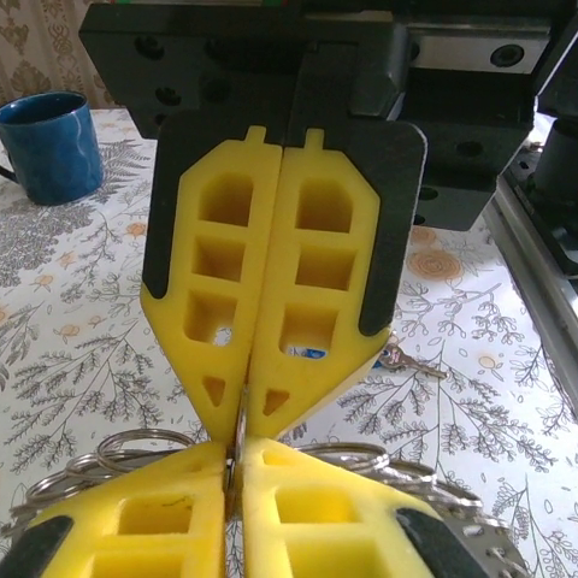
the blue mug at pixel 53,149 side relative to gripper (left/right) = Left
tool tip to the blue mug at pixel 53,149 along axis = 0.370 metres
